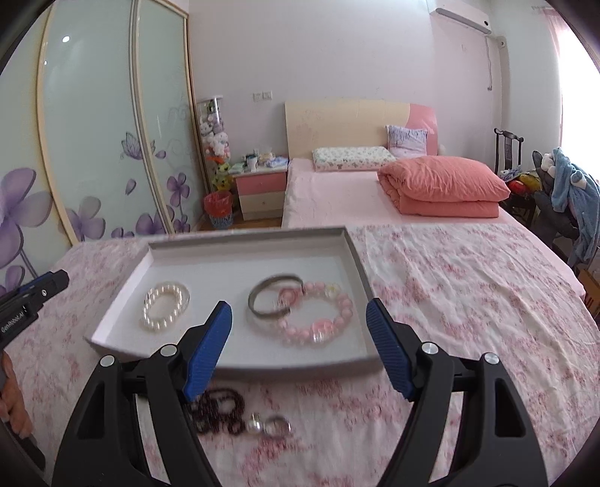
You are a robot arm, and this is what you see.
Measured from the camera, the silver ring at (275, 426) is fourteen centimetres away.
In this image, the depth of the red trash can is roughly one hundred eighty-five centimetres.
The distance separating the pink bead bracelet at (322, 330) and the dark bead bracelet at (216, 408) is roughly twelve centimetres.
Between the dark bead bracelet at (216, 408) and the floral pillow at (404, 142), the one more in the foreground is the dark bead bracelet.
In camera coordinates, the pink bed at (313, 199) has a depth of one hundred twenty-seven centimetres.
